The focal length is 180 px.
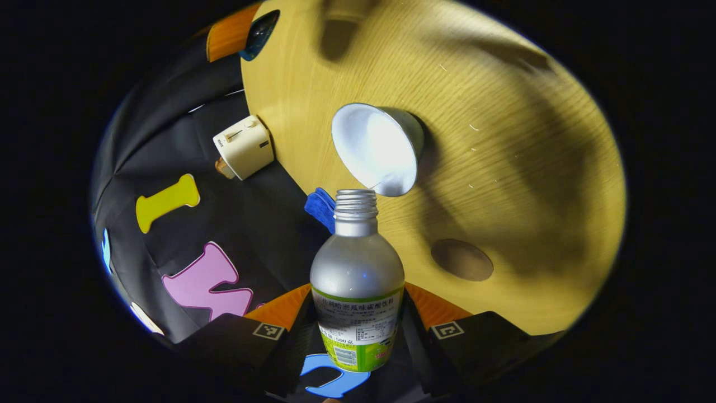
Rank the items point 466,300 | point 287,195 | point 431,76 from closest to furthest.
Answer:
point 431,76 < point 466,300 < point 287,195

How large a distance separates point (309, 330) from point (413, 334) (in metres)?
0.063

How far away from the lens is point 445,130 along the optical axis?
110mm

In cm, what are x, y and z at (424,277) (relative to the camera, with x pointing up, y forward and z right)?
(-17.1, 33.0, 12.9)

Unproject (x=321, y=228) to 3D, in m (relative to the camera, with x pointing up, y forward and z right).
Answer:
(-0.075, 0.507, -0.116)

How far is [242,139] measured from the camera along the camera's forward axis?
377mm

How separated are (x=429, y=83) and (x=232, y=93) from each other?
2.048 feet

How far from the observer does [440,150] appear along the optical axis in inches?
5.00

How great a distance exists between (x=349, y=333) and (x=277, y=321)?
0.143ft

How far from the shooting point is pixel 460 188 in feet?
0.447

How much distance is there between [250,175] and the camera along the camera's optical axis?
0.498 m

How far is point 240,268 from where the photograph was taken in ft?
1.209

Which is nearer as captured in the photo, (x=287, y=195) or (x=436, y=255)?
(x=436, y=255)

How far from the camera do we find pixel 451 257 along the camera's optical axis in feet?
0.688

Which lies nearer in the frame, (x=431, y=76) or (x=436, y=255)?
(x=431, y=76)

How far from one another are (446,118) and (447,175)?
5.6 cm

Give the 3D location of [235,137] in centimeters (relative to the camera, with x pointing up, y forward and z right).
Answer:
(20.7, 36.7, -34.2)

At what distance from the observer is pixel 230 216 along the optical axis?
0.414 meters

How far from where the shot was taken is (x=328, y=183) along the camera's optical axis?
0.352 m

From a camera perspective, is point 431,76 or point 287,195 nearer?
point 431,76

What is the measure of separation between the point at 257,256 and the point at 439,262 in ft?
1.403

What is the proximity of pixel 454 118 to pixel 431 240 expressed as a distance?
17.4 centimetres

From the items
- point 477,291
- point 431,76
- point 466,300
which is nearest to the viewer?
point 431,76
